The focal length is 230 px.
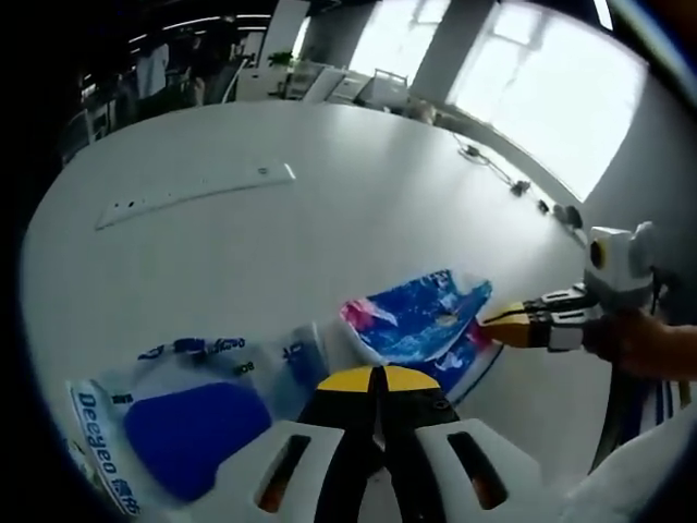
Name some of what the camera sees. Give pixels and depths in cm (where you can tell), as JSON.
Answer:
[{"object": "clear Deeyeo pack", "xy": [185, 421]}, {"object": "white table", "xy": [327, 218], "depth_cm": 24.9}, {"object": "long white power strip", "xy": [196, 190], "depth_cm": 21.5}]

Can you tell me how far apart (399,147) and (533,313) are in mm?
487

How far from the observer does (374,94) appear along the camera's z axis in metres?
1.559

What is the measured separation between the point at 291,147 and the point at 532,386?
1.616 feet

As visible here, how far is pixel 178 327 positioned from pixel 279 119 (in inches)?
20.94

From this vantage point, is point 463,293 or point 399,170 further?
point 399,170

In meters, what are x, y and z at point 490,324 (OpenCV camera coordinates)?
(0.110, 0.050, 0.187)

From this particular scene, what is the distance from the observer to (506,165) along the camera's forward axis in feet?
3.642

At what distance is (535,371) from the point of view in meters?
0.197

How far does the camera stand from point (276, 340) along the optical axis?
0.137 meters

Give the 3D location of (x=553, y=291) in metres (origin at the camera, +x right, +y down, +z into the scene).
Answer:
(0.336, 0.041, 0.326)

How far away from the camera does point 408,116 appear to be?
167.7 centimetres

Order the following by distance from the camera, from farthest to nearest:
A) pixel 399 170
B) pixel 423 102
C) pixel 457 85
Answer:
pixel 457 85, pixel 423 102, pixel 399 170

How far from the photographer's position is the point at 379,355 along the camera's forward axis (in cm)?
14.1

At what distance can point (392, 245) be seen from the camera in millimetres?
253

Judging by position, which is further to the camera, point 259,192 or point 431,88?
point 431,88

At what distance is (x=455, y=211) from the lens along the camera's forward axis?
1.197ft

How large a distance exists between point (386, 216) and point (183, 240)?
9.29 inches
